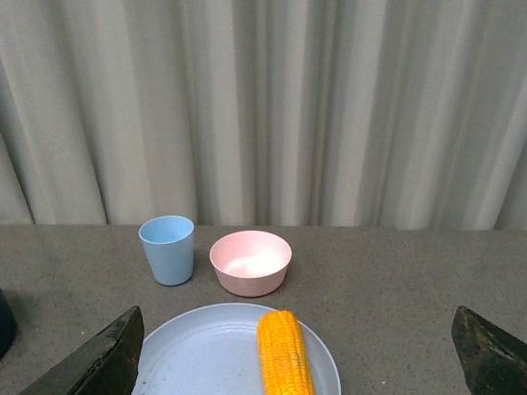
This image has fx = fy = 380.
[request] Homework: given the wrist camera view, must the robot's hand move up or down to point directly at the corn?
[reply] Down.
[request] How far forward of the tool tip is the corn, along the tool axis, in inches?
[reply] 7.1 inches.
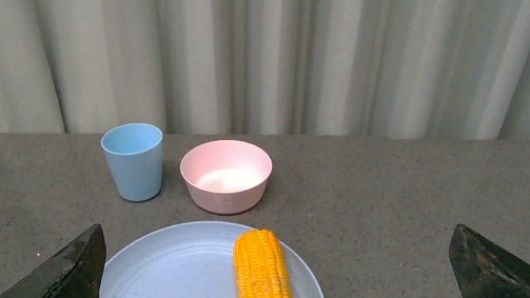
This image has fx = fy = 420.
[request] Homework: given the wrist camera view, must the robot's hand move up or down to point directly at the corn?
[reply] Down.
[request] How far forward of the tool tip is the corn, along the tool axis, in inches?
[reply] 7.1 inches.
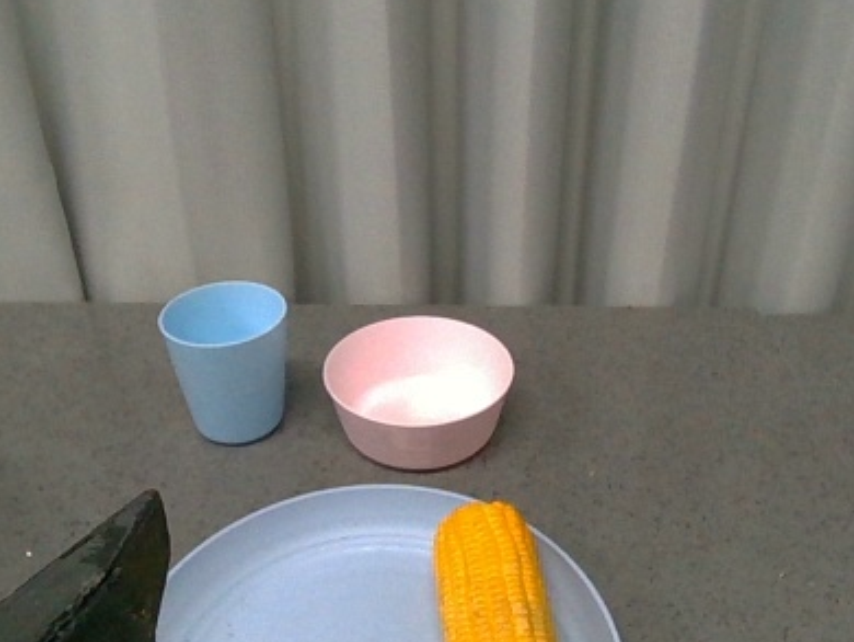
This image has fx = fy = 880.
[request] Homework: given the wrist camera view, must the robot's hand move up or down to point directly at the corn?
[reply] Down.
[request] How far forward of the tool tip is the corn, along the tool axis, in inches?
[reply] 6.9 inches.
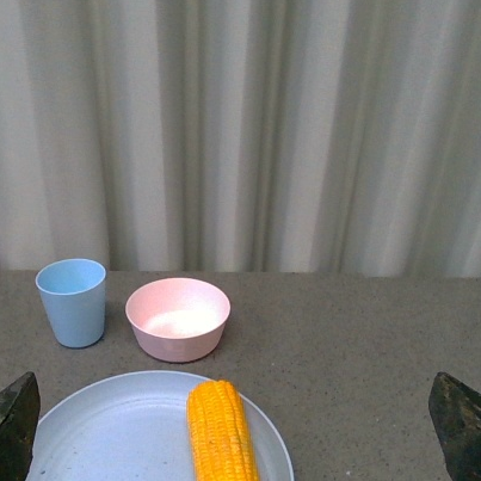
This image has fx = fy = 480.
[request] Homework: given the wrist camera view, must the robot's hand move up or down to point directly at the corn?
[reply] Down.
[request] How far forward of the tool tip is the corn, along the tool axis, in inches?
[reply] 7.3 inches.
